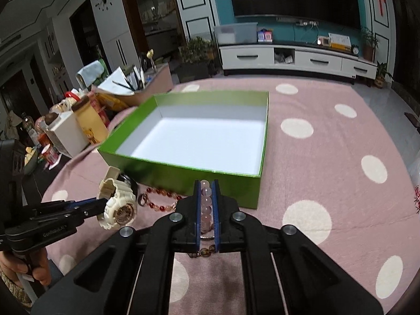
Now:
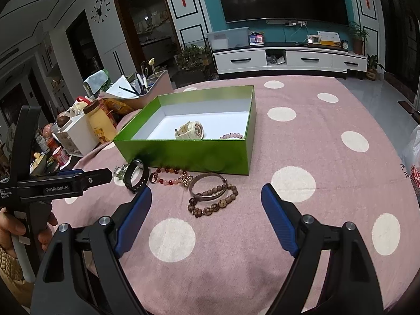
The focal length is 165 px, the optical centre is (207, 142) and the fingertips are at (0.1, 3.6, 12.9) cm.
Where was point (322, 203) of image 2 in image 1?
[336, 247]
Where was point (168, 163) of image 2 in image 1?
[161, 182]
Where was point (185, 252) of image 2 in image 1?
[177, 296]
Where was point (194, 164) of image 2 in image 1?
[192, 188]
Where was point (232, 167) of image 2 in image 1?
[238, 197]
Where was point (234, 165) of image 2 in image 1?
[241, 194]
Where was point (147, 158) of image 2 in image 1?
[136, 174]
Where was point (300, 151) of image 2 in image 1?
[317, 180]
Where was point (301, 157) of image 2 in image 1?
[318, 188]
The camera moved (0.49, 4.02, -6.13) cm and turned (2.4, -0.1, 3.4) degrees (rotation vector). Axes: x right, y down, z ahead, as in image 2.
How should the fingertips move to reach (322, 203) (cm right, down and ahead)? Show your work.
In image 1: (336, 247)
Lens distortion: too large to triangulate
Depth ≈ 18.0 cm
Right of the camera ≈ 16.4 cm
Down from the camera ≈ 8.6 cm
Offset = (right, down, depth) - fingertips = (16.4, 8.6, 18.0) - (0.1, 3.6, 12.9) = (16.3, 5.0, 5.1) cm
If I closed now, would that point be between the fingertips? no
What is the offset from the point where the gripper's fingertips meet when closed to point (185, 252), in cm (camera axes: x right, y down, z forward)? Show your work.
In image 1: (177, 296)
Lens distortion: too large to triangulate
Depth ≈ 18.0 cm
Right of the camera ≈ -2.9 cm
Down from the camera ≈ 14.4 cm
Offset = (right, down, depth) - fingertips = (-2.9, 14.4, 18.0) - (0.1, 3.6, 12.9) = (-3.0, 10.8, 5.1) cm
If I closed now, would that point be between the fingertips? no
